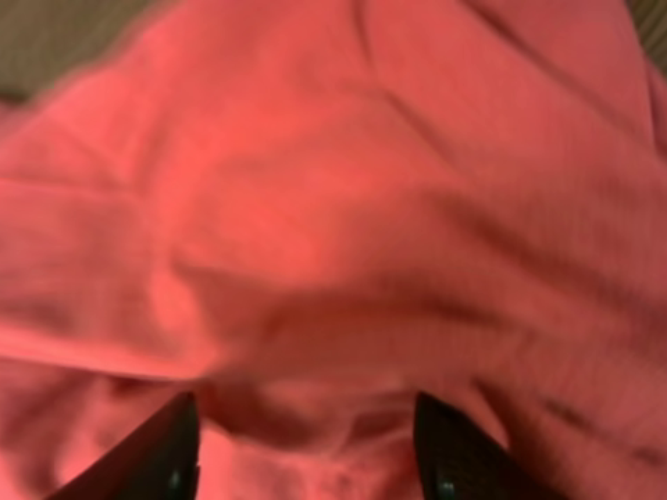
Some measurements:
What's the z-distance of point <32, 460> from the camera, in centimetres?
Approx. 12.0 cm
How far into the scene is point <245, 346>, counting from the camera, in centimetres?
Approx. 12.0 cm
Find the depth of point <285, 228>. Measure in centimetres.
Approx. 12.3 cm
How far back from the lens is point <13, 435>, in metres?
Approx. 0.122 m
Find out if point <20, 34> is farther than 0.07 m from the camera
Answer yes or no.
Yes
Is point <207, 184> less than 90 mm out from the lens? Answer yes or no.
No
